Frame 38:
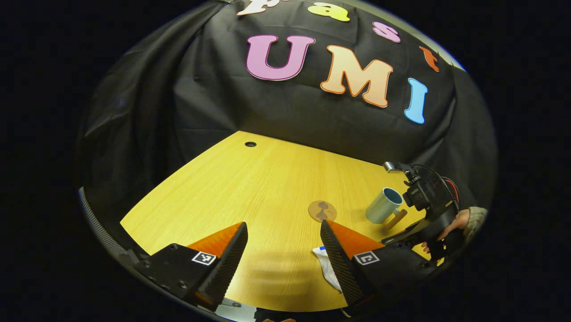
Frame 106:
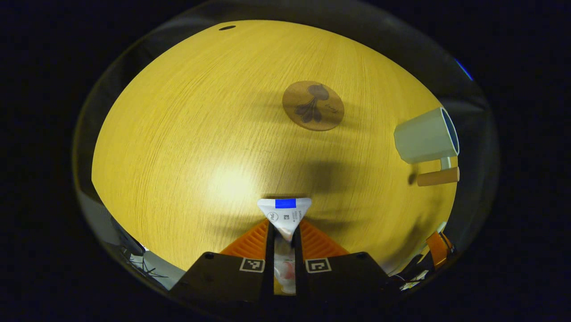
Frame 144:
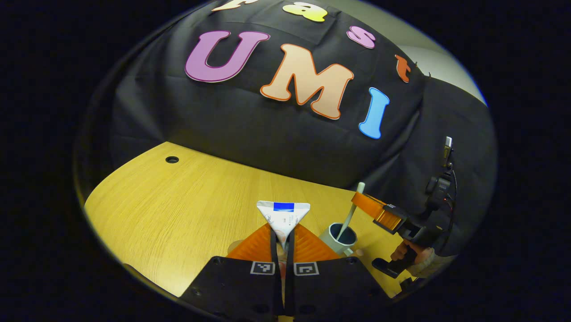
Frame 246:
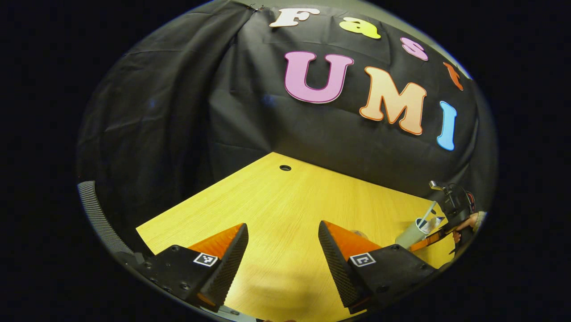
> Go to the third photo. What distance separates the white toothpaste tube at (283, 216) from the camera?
About 125 millimetres from the camera.
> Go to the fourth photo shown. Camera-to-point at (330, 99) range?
The point at (330, 99) sits about 527 millimetres away.
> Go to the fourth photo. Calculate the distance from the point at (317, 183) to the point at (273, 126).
That's roughly 365 millimetres.
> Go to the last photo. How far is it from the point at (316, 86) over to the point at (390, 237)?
My estimate is 711 millimetres.
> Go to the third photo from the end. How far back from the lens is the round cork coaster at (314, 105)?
Close to 163 millimetres.
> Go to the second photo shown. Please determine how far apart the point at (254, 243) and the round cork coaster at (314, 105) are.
About 179 millimetres.
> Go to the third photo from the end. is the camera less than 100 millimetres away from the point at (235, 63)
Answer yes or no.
no
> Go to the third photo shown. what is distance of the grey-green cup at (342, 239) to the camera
I'd estimate 274 millimetres.
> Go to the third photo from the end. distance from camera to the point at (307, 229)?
Roughly 119 millimetres.
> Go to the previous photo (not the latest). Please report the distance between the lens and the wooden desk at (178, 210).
Looks like 248 millimetres.
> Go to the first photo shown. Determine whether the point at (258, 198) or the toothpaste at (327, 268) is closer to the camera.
I'd say the toothpaste at (327, 268).
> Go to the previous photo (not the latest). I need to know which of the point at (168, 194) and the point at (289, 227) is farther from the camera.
The point at (168, 194) is further.
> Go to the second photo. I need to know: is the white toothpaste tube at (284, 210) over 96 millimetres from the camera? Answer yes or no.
yes
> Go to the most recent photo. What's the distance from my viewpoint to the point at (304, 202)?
About 438 millimetres from the camera.
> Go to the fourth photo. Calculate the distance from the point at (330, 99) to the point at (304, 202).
They're about 479 millimetres apart.
